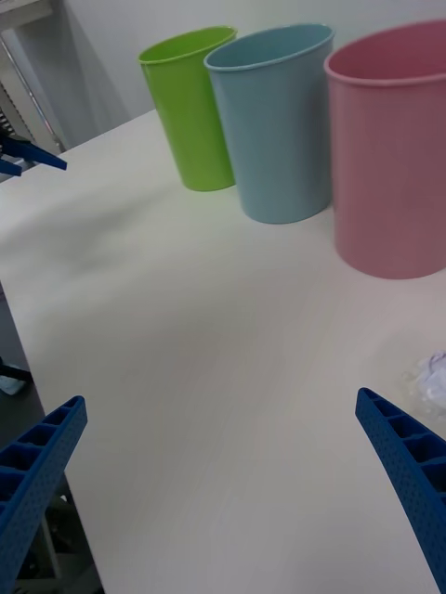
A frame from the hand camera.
The point at x=180, y=334 sits 45 centimeters from the camera.
The point at x=143, y=503 sits 32 centimeters from the camera.
The point at x=184, y=316 sits 47 centimeters from the camera.
